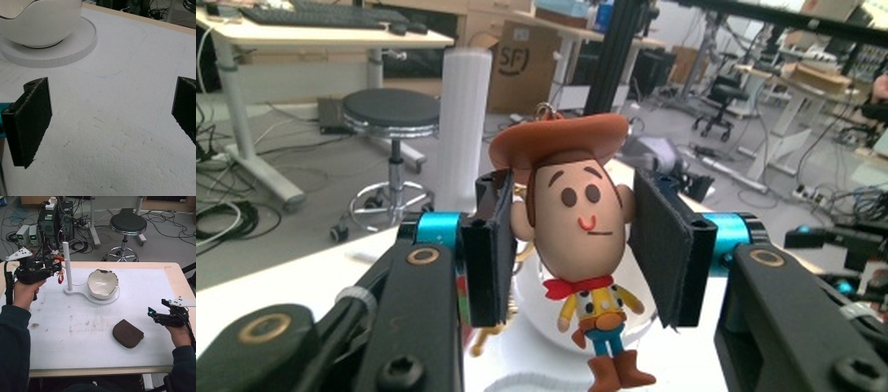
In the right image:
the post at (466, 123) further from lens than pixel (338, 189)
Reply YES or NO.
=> NO
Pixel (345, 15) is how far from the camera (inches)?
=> 56.3 in
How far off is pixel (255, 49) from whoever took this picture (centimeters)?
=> 129.6 cm
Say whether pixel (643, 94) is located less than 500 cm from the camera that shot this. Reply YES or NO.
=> YES
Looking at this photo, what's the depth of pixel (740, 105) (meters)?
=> 3.530 m
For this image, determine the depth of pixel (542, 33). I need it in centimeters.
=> 233.0 cm
